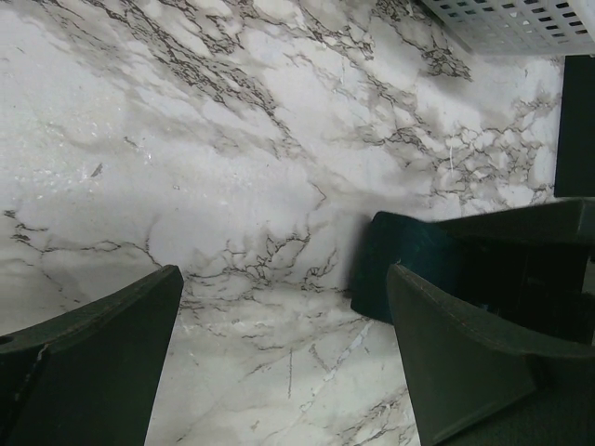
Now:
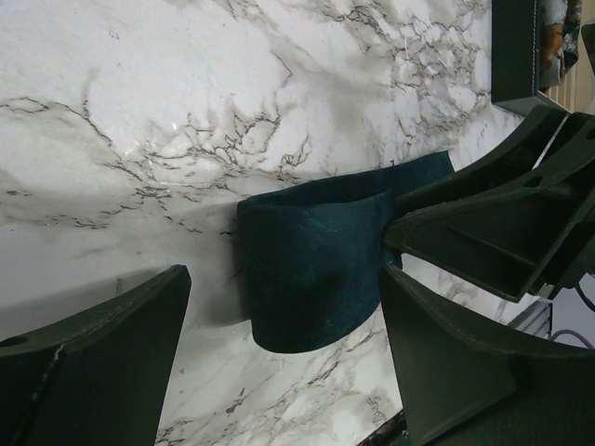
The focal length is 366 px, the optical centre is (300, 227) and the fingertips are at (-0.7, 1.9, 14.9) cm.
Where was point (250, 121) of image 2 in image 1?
[281, 241]
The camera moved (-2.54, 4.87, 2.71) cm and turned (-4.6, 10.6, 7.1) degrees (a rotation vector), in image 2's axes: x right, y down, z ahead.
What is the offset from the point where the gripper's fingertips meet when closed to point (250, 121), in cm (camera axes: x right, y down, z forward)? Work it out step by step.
Same point in image 1: (281, 241)
Lens distortion: small
Corrected for the turn = (281, 241) rotated by (4.6, -10.6, -7.1) degrees = (212, 218)
Parallax in y = 218 - 121 = 97 px
Pixels from centre = 218 - 227 = -9 px
Depth = (focal length * move down - pixels from centre * move ahead) / parallax = (366 * 4.87 - (-9) * 2.71) / 97 = (1782.42 - (-24.39)) / 97 = 1806.81 / 97 = 18.6 cm
Right of the camera = (x - centre x) * depth / focal length = (250 - 300) * 18.6 / 366 = -2.5 cm
Down from the camera = (y - centre y) * depth / focal length = (121 - 227) * 18.6 / 366 = -5.4 cm
Offset = (right, down, depth) - fingertips = (-2.5, -5.4, 18.6) - (-0.7, 1.9, 14.9) = (-1.8, -7.3, 3.7) cm
Between the fingers? no
